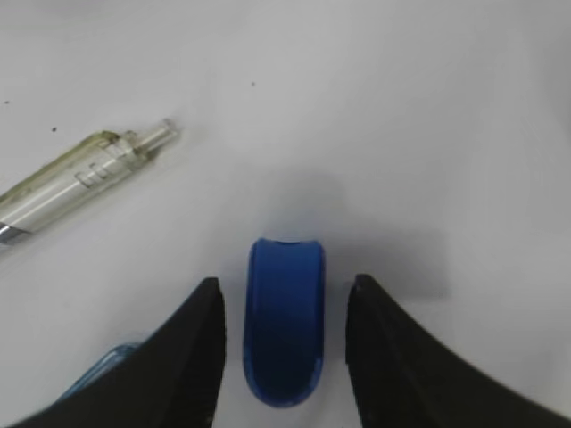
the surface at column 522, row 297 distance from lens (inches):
5.4
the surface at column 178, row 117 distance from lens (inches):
5.4
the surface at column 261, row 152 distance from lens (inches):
5.4
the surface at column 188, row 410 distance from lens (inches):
3.2
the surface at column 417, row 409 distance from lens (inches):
2.5
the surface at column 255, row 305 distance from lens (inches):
4.3
